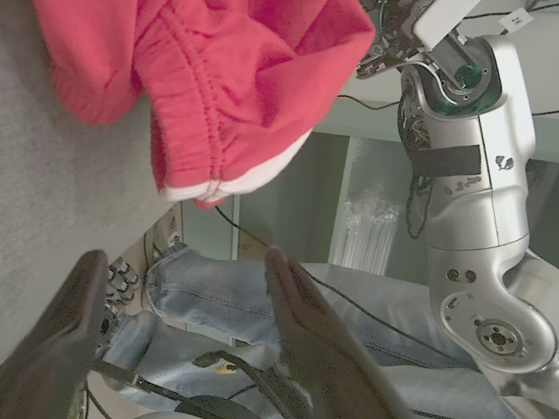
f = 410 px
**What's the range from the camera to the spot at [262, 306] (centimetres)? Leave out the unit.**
79.8

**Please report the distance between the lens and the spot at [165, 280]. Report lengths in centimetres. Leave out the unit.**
80.8

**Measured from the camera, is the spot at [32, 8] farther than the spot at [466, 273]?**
no

